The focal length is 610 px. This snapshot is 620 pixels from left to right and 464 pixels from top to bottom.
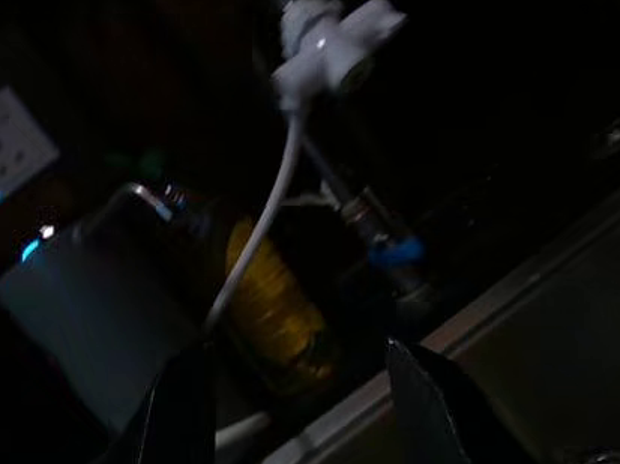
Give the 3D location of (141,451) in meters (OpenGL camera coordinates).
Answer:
(-0.021, -0.027, -0.072)

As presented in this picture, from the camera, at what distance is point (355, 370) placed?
0.531 meters

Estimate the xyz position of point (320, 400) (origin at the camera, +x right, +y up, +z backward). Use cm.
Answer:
(0.8, -14.3, -51.5)

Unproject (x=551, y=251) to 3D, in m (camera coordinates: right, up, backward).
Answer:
(0.197, -0.016, -0.519)

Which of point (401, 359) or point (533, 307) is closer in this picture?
point (401, 359)

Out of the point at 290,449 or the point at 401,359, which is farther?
the point at 290,449

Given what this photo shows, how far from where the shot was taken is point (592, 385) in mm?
491

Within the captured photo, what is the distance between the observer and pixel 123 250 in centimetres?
49.0

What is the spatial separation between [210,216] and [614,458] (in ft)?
1.226

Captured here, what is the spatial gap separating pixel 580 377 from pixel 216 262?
31.1 centimetres

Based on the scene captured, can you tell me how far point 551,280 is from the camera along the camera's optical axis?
0.503 meters

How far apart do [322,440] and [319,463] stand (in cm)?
1.8

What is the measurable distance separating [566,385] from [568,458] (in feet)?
0.190

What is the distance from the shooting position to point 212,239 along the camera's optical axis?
0.537m

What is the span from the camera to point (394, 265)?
538 millimetres

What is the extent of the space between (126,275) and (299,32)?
9.12 inches

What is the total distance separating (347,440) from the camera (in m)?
0.467

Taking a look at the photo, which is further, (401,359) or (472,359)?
(472,359)

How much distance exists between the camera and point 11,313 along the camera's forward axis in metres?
0.454

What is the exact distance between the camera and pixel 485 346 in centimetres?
48.7
